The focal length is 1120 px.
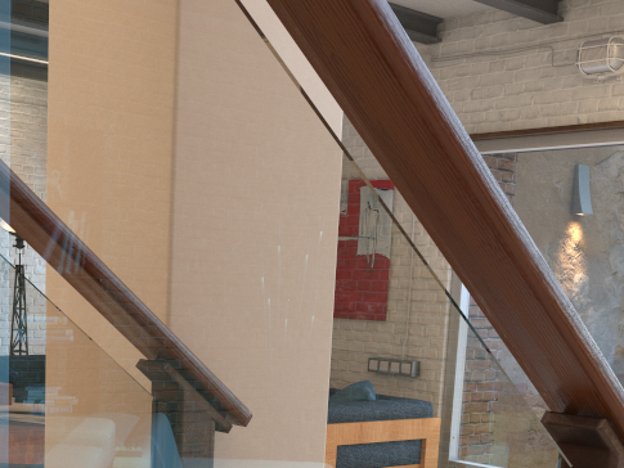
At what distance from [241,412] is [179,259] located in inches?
6.1

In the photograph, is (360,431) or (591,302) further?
(591,302)

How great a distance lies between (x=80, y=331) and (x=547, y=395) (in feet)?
2.42

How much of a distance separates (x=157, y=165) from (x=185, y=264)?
0.28ft

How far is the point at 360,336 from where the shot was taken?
113 centimetres

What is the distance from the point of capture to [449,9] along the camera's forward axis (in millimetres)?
7457

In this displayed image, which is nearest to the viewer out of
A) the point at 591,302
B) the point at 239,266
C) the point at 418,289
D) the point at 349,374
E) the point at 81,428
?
the point at 81,428

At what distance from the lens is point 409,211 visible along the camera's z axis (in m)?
7.74

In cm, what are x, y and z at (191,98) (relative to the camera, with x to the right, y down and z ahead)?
(-10, -11, 99)

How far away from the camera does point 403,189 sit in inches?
49.2

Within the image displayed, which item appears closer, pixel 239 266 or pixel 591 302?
pixel 239 266

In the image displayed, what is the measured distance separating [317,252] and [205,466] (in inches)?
9.2

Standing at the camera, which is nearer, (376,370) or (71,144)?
(71,144)

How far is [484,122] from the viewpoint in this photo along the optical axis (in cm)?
737

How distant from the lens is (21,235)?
2.85 feet

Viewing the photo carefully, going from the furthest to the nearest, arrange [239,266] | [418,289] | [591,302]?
1. [591,302]
2. [418,289]
3. [239,266]

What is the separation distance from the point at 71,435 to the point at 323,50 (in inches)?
18.0

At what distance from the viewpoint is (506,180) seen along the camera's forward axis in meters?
7.33

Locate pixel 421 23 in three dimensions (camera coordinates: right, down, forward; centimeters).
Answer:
(68, -128, 761)

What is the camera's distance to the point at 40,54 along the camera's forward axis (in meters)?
0.89

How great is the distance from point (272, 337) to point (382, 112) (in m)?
0.26

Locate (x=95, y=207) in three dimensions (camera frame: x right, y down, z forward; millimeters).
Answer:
(-173, -20, 917)

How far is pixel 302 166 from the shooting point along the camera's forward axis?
108 cm
